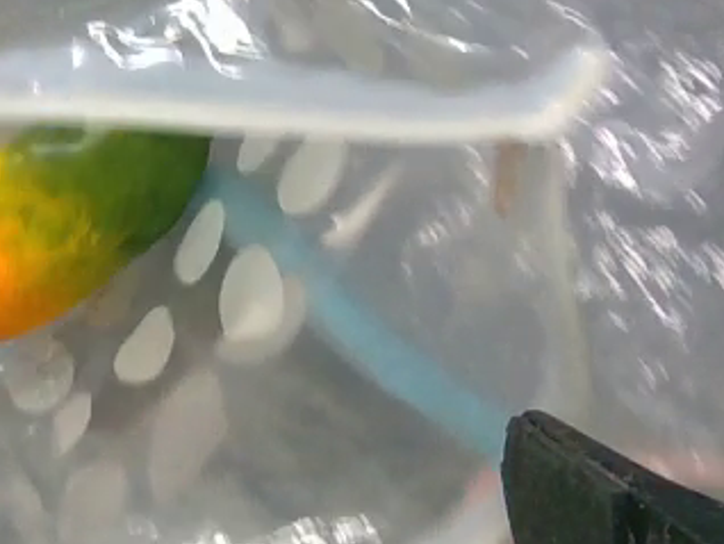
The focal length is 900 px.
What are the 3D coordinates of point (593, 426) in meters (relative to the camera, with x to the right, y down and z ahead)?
(0.080, 0.055, 0.321)

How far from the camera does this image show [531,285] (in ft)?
1.094

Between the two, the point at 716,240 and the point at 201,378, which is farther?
the point at 201,378

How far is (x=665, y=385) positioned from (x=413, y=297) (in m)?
0.094

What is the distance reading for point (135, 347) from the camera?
35.6 centimetres

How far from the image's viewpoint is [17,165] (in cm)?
26.3

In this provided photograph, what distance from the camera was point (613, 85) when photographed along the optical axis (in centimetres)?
34.0

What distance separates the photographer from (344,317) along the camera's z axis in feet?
1.131

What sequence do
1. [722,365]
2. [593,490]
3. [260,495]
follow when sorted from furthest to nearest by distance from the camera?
[260,495] → [722,365] → [593,490]

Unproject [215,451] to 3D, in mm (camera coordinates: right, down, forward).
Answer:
(-58, 71, 348)

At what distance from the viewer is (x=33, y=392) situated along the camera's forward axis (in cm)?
36.3

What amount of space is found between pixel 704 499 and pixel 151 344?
27.8 centimetres

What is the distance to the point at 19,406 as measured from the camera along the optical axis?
0.365 meters

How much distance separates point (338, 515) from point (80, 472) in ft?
0.360

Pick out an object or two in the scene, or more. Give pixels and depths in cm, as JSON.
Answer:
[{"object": "teal zipper", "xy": [351, 324], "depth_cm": 34.4}]

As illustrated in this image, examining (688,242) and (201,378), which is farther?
(201,378)

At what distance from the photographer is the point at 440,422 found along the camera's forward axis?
13.07 inches

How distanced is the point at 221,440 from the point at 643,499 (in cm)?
26.3
